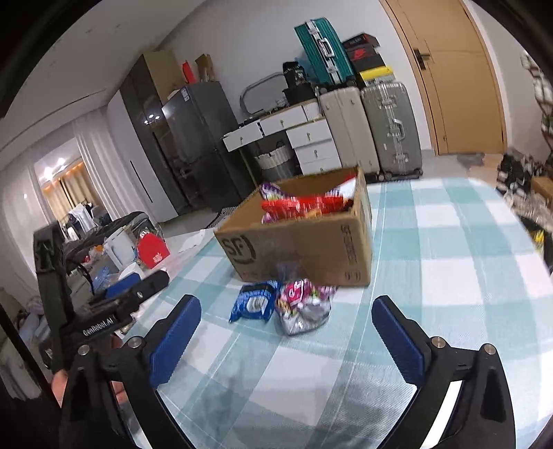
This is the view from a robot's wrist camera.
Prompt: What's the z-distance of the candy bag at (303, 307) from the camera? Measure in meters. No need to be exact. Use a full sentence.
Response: Seen from the camera, the candy bag at (303, 307) lies at a depth of 0.2 metres.

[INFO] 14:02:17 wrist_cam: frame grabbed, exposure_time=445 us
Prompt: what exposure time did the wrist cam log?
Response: It logged an exposure time of 445 us.

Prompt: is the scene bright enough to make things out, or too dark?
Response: Bright enough

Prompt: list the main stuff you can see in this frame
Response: A cardboard box with packets in it, two small packages on a striped tablecloth, suitcases, white drawers, a dark fridge, a wooden door and black gripper parts.

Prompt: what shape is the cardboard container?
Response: It's a rectangular box with an open top.

